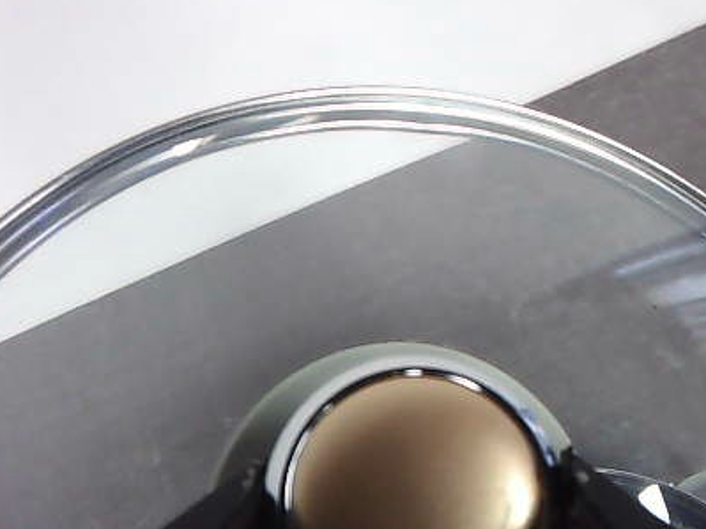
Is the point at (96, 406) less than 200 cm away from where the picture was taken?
yep
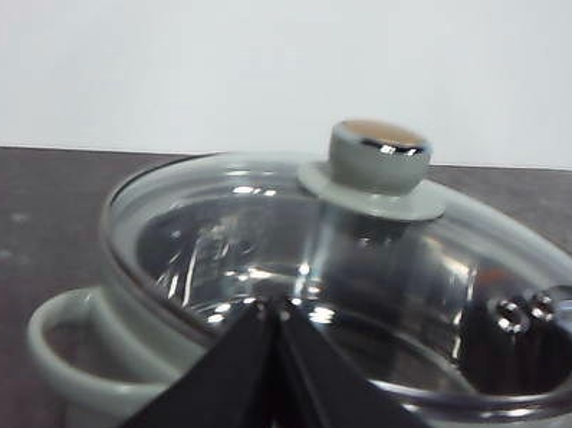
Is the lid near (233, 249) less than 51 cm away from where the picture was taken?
yep
